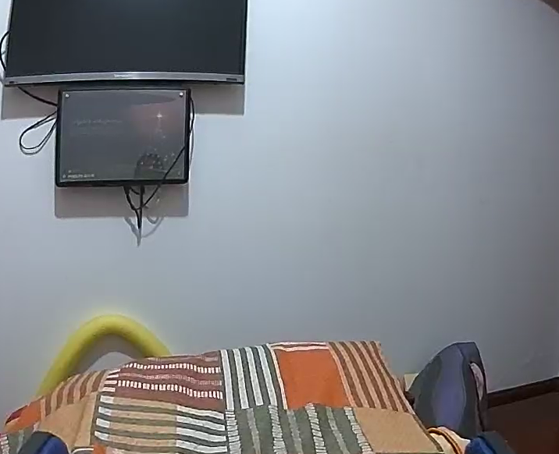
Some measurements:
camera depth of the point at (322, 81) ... 1.58 m
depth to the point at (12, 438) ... 0.62 m
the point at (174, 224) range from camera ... 1.47 m
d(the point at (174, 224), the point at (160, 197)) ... 0.09 m
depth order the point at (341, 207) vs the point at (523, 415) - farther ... the point at (523, 415)
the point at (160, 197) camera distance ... 1.45 m
